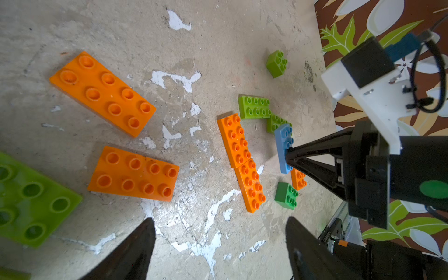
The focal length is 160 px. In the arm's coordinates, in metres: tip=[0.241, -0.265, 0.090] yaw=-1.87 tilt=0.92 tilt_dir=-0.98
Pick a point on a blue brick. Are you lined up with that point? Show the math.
Blue brick: at (284, 145)
Where the gripper would land if lowered straight down: (170, 205)
Error right in the image ≈ 0.146 m
Error up in the image ≈ 0.065 m
Image right, in the arm's axes = (cos(yaw), sin(yaw)) = (cos(-1.87), sin(-1.87)) = (-0.295, -0.956)
Image up, in the arm's axes = (-sin(yaw), cos(yaw)) = (0.956, -0.295)
Move = error right · image right + error up · image up = 0.146 · (-0.295, -0.956) + 0.065 · (0.956, -0.295) = (0.019, -0.159) m
Target = tip + move = (0.241, -0.265) + (0.019, -0.159) = (0.260, -0.424) m
Length of the move = √(0.019² + (-0.159)²) = 0.160 m
Lined up (within 0.02 m)? 0.160 ≥ 0.02, so no
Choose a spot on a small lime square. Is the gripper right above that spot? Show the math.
Small lime square: at (276, 63)
Where the gripper would land if lowered straight down: (170, 205)
Error right in the image ≈ 0.171 m
Error up in the image ≈ 0.209 m
Image right, in the arm's axes = (cos(yaw), sin(yaw)) = (cos(-1.87), sin(-1.87)) = (-0.295, -0.956)
Image up, in the arm's axes = (-sin(yaw), cos(yaw)) = (0.956, -0.295)
Move = error right · image right + error up · image up = 0.171 · (-0.295, -0.956) + 0.209 · (0.956, -0.295) = (0.149, -0.225) m
Target = tip + move = (0.241, -0.265) + (0.149, -0.225) = (0.390, -0.490) m
Length of the move = √(0.149² + (-0.225)²) = 0.270 m
Lined up (within 0.02 m)? 0.270 ≥ 0.02, so no
